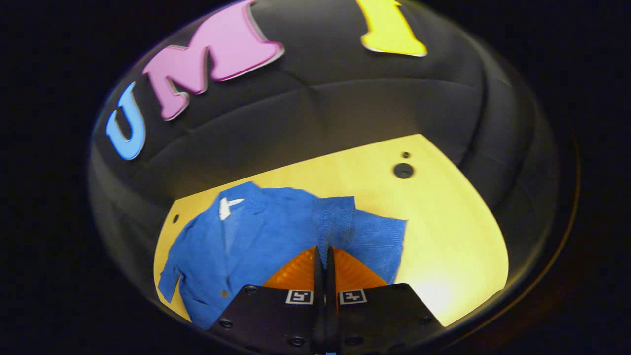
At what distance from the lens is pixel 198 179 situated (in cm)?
48.4

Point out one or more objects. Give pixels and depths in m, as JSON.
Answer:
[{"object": "yellow wooden table", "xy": [443, 236], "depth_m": 0.187}, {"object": "blue jacket", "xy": [256, 236], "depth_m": 0.275}]

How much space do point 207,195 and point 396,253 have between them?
591 mm

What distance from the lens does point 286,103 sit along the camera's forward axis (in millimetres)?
322

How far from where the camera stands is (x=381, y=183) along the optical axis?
313 mm

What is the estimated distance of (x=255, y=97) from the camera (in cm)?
29.7

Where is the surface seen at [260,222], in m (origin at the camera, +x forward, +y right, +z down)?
(0.299, -0.114, 0.095)

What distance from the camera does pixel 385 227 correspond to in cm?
21.4

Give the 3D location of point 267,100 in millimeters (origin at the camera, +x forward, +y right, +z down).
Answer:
(309, -113, -212)

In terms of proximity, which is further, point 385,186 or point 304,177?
point 304,177

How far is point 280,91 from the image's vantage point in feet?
0.966

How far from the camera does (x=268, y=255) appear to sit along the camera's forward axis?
0.779 ft

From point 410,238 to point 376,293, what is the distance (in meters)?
0.200

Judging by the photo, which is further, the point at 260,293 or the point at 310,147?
the point at 310,147

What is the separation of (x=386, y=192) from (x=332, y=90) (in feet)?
0.926

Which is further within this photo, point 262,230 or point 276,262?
point 262,230

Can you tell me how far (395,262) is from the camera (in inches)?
6.61

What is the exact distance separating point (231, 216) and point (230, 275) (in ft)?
0.542
